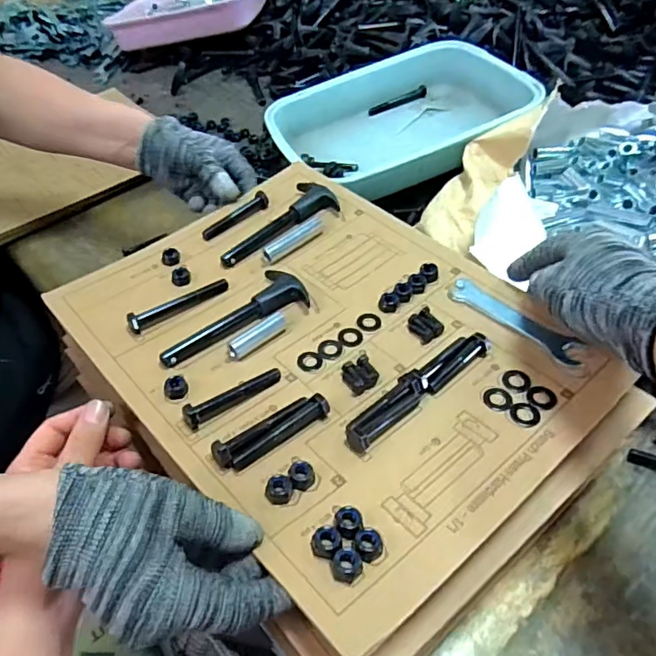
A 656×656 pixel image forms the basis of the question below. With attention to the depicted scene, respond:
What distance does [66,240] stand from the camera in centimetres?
68.1

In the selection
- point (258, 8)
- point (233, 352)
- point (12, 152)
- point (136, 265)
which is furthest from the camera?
point (258, 8)

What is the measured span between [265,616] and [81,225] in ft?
2.021

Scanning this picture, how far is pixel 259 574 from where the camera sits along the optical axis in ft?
0.948

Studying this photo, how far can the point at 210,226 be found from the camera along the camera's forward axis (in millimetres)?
522

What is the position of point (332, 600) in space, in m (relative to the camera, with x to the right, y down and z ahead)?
(0.002, 0.141, 0.274)

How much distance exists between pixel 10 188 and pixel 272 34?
0.567 meters

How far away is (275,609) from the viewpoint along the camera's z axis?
0.883 feet

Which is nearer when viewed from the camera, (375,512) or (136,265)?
(375,512)

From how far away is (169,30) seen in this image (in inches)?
39.65

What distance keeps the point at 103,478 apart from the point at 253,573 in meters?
0.097

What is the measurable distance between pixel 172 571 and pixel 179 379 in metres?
0.158

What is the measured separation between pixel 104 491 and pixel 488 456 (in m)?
0.232

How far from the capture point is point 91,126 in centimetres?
55.2

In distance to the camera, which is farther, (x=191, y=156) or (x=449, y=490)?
(x=191, y=156)

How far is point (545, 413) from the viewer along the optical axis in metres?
0.377

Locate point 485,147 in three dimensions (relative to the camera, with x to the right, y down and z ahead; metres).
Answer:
(0.182, -0.210, 0.654)

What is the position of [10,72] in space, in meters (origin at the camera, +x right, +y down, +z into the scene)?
(-0.328, -0.264, 0.539)

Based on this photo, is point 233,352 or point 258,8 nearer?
point 233,352

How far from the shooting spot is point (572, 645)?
0.366 m

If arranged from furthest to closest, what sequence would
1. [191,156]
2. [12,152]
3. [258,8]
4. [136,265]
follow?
[258,8]
[12,152]
[191,156]
[136,265]

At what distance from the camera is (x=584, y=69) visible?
2.835 ft

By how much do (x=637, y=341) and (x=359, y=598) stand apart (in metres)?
0.204
